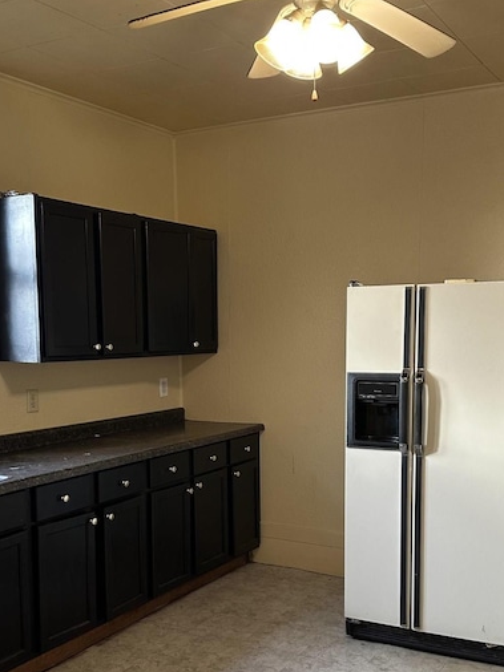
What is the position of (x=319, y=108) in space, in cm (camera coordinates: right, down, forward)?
(39, -129, 466)

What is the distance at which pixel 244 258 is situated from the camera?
500 centimetres

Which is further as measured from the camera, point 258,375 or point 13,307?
point 258,375

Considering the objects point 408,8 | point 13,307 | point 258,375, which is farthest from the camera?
point 258,375

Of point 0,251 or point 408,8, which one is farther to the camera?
point 0,251

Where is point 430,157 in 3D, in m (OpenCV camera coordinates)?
(0.97, -0.96, 4.39)

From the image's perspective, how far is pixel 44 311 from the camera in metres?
3.76

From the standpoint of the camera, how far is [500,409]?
11.2 feet

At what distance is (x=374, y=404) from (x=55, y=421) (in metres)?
1.73

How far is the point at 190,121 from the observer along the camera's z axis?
491cm

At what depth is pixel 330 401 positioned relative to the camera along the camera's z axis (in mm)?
4693

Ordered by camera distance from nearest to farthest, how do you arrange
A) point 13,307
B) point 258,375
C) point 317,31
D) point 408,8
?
1. point 317,31
2. point 408,8
3. point 13,307
4. point 258,375

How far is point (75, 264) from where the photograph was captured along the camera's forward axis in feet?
12.9

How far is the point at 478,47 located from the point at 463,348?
1.33 meters

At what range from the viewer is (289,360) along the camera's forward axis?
15.9ft

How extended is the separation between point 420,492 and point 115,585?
152 centimetres

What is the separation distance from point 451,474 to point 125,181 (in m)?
2.60

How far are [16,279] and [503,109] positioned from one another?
2592 millimetres

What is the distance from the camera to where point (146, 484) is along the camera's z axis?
392 cm

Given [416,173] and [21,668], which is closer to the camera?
[21,668]

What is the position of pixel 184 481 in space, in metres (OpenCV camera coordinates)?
(-0.37, 0.79, 4.19)

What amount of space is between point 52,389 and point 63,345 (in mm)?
455

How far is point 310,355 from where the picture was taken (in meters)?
4.77
